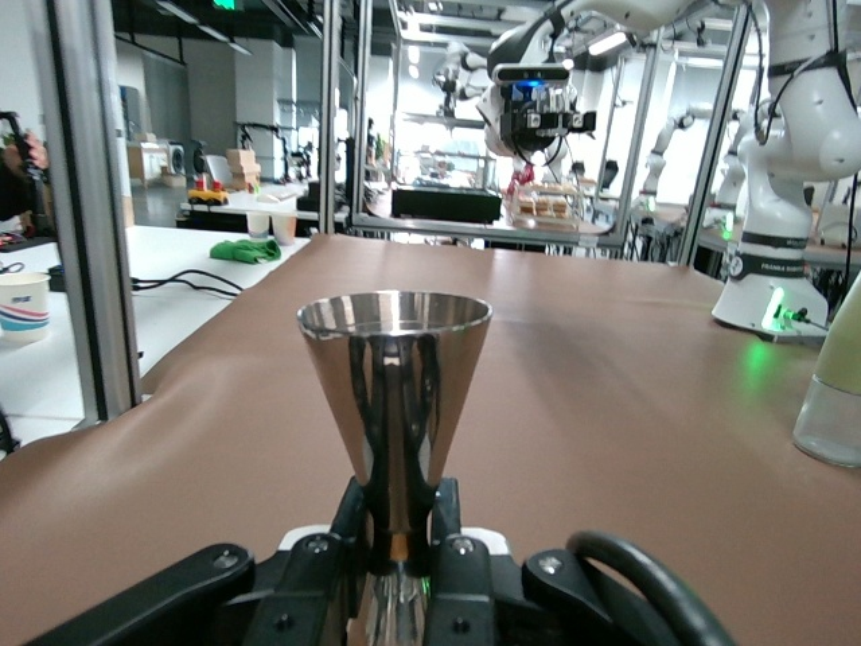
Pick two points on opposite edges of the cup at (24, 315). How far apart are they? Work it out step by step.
Actual size ~ 9.6 cm
Endpoints: (24, 273), (24, 342)
Size in the image = 342 - 273 = 69 px
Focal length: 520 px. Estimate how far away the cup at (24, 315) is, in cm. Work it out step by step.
Depth = focal length * actual size / size in the image = 520 * 9.6 / 69 = 72.3 cm
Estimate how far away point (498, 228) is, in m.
2.230
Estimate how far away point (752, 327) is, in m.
1.003
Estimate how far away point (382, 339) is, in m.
0.107
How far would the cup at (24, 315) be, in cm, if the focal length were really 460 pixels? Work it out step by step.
Depth = focal length * actual size / size in the image = 460 * 9.6 / 69 = 64.0 cm
